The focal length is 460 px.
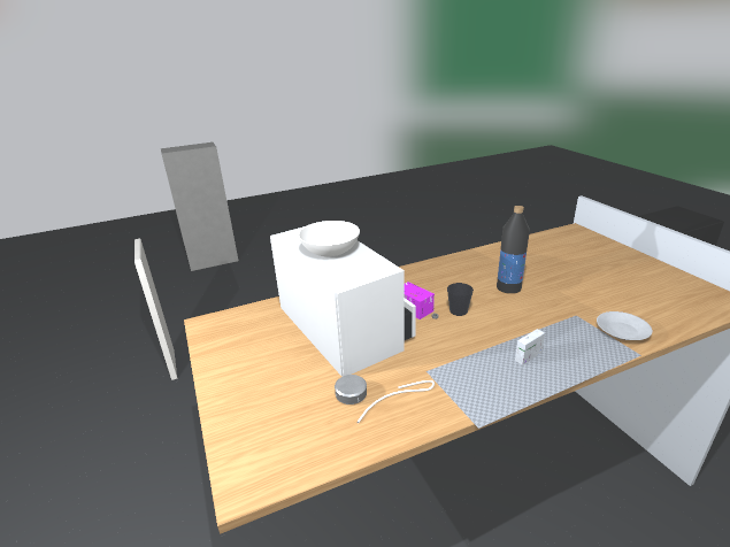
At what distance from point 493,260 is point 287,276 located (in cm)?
87.8

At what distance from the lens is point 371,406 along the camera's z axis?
1200 mm

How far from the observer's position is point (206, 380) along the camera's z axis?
1.318 meters

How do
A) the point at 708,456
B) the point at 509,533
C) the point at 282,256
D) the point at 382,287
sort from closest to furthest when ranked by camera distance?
1. the point at 382,287
2. the point at 282,256
3. the point at 509,533
4. the point at 708,456

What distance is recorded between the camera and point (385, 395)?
1229mm

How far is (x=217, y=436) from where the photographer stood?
1139 mm

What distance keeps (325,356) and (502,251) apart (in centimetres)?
71.6

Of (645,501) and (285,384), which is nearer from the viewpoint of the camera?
(285,384)

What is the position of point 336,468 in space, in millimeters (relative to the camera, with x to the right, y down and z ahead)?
(-64, 438, 1044)

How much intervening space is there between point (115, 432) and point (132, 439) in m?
0.118

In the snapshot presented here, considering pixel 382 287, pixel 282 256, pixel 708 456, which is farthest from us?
pixel 708 456

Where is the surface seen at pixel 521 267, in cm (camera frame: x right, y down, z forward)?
(54.3, -2.2, 161.3)

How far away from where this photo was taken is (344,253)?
1.378 meters

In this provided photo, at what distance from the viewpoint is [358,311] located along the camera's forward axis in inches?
48.70

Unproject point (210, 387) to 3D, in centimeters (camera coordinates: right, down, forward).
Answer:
(-42.9, 31.9, 129.2)

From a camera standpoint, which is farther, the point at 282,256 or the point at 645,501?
the point at 645,501

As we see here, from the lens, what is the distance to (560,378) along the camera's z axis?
4.157 ft

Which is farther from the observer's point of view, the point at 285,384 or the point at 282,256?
the point at 282,256

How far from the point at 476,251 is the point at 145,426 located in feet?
6.058

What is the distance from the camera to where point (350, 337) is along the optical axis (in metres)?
1.258

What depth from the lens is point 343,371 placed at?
4.266 ft

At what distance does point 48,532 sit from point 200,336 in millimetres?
1178

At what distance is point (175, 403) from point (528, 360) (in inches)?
75.98
